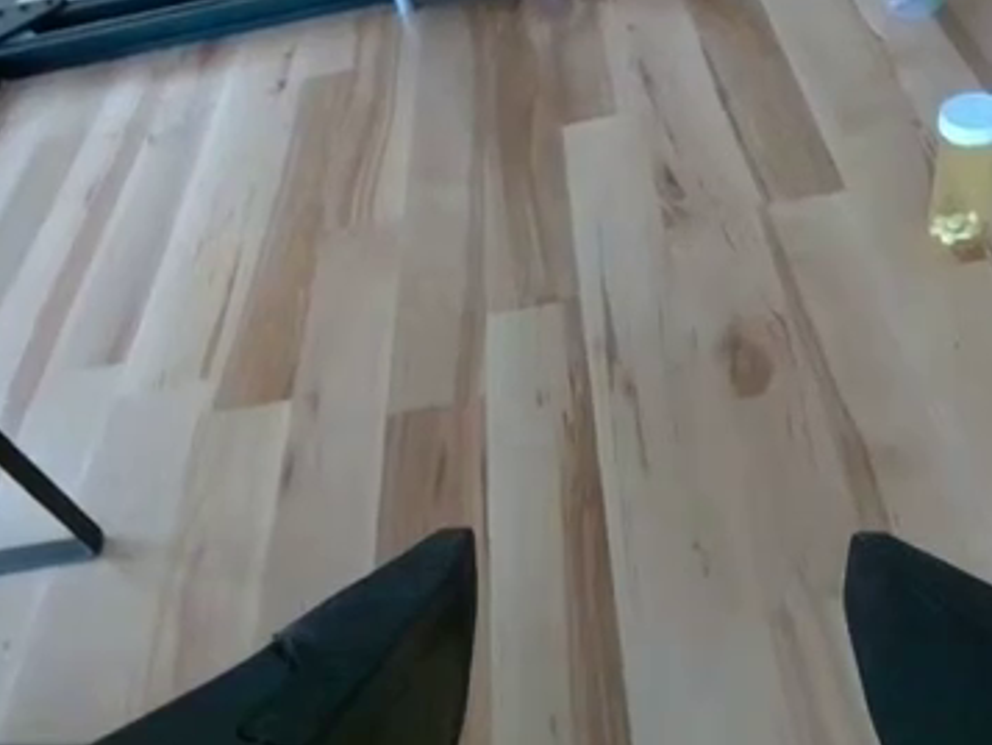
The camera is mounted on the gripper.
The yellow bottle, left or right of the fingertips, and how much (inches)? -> Right 5.3 inches
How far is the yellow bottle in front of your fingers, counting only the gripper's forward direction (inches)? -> 10.9 inches
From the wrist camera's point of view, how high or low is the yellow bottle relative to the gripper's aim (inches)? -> Up 1.9 inches
